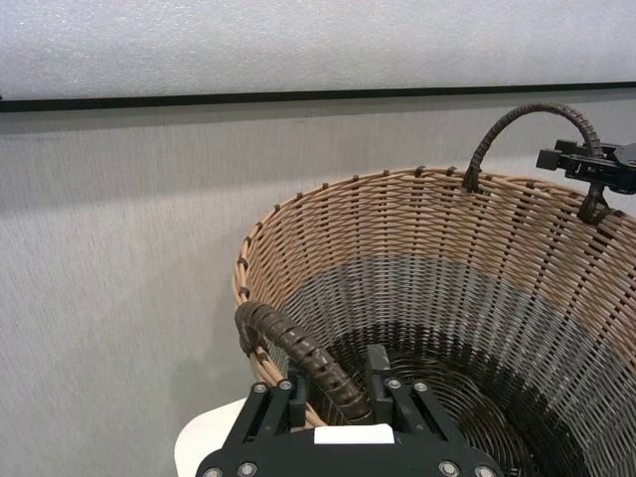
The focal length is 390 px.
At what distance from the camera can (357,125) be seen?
0.570m

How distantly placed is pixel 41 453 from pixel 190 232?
45.5cm

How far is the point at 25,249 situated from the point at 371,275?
440 millimetres

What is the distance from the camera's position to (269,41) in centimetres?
44.7

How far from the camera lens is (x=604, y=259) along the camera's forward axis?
14.85 inches

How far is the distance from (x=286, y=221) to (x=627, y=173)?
0.327 m

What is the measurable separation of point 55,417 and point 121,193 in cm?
39.4

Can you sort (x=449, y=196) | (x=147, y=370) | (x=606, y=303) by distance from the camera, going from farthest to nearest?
(x=147, y=370), (x=449, y=196), (x=606, y=303)

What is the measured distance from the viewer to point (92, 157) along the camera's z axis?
45.3 cm

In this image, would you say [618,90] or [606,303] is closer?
[606,303]

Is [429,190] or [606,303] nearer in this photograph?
[606,303]

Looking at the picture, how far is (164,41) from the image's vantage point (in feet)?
1.335

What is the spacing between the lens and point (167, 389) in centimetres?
66.6

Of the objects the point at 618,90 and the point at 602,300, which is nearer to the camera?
the point at 602,300

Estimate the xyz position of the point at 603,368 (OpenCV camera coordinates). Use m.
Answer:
(0.287, 0.124, 0.382)

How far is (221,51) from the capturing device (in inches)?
17.02

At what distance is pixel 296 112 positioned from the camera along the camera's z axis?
0.525 m

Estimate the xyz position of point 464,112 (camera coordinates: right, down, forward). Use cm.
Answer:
(24.7, -21.2, 63.5)

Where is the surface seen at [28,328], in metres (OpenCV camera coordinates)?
(-0.385, 0.116, 0.521)

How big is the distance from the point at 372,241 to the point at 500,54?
0.352 metres

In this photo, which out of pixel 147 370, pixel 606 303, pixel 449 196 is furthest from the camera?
pixel 147 370

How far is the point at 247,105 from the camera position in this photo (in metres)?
0.495

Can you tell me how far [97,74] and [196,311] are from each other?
358mm
